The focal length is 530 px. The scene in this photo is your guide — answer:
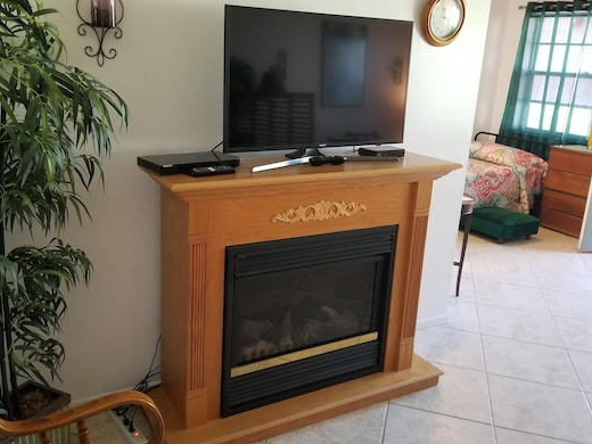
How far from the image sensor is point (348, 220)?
215 cm

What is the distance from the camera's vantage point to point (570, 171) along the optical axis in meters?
4.92

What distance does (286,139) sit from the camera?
6.70ft

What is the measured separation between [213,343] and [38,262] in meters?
0.70

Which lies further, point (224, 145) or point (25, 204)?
point (224, 145)

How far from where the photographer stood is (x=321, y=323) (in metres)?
2.32

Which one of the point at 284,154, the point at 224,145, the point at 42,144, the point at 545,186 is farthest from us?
the point at 545,186

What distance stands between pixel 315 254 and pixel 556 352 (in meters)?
1.63

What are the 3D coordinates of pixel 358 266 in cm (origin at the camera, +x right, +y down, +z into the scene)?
(27, 19, 231)

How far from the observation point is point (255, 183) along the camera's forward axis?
180cm

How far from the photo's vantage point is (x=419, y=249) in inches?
93.8

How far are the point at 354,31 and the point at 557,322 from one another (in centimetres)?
223

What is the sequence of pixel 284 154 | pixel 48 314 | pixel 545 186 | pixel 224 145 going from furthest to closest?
pixel 545 186
pixel 284 154
pixel 224 145
pixel 48 314

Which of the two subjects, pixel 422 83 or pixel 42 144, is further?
pixel 422 83

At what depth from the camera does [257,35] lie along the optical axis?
1859 mm

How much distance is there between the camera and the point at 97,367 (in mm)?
2150

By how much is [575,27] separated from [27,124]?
5.48 metres

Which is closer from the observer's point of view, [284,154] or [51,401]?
[51,401]

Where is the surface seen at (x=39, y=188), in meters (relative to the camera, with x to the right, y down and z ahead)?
(-0.75, -0.10, 1.53)

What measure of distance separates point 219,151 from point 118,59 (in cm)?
50

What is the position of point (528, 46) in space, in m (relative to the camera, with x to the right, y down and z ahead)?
(2.42, -1.83, 5.61)

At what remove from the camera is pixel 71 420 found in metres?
1.23

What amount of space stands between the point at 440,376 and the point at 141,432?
4.50 ft
